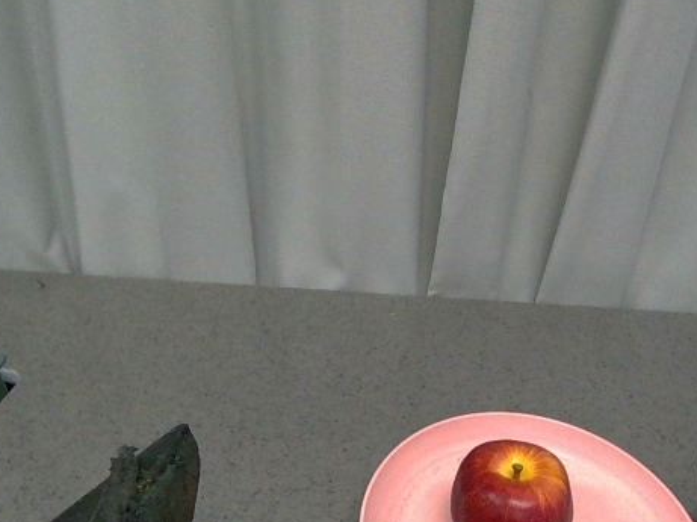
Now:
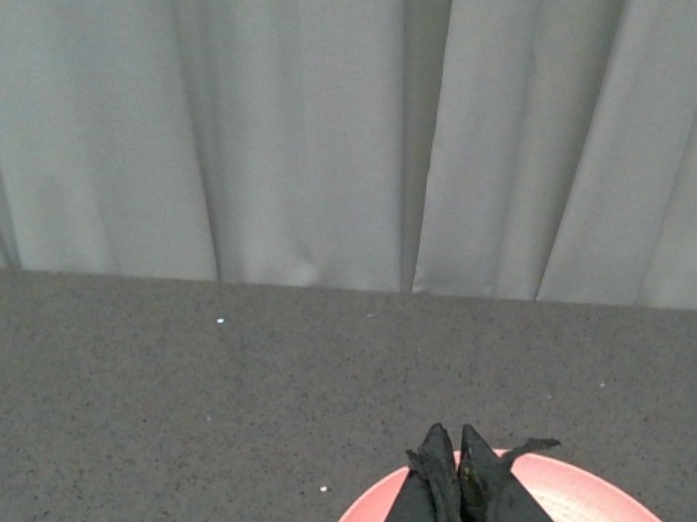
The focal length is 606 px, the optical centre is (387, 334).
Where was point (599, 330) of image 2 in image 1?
[590, 327]
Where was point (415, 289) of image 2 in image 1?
[429, 293]
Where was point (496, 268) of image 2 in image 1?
[501, 274]
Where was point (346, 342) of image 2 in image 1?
[373, 335]
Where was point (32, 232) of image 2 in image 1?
[96, 241]
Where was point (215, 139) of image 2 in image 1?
[261, 162]
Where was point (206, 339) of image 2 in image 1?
[252, 332]
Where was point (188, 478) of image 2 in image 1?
[248, 438]
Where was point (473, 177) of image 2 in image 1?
[482, 195]
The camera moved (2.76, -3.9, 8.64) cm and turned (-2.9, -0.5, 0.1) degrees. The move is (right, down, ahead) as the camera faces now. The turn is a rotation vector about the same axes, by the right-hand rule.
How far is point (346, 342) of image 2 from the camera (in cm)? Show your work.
In image 1: (373, 335)
Lens distortion: small
With the camera's turn undone = (373, 335) rotated by (2.9, 0.5, -0.1) degrees = (378, 304)
Disparity in y = 304 - 342 = -38 px
Pixels from centre = 304 - 334 = -30 px
Depth = (focal length · move down - pixels from centre · move ahead) / disparity = (606 · (-3.9) - (-30) · 8.64) / (-38) = (-2363.4 - (-259.2)) / (-38) = -2104.2 / (-38) = 55.4 cm
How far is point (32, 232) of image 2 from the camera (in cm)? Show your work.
In image 1: (96, 241)
Lens distortion: small
With the camera's turn undone = (96, 241) rotated by (2.9, 0.5, -0.1) degrees = (100, 210)
Disparity in x = 100 - 32 = 68 px
Pixels from centre = 100 - 387 = -287 px
Depth = (focal length · move right - pixels from centre · move ahead) / disparity = (606 · 2.76 - (-287) · 8.64) / 68 = (1672.56 - (-2479.68)) / 68 = 4152.24 / 68 = 61.1 cm
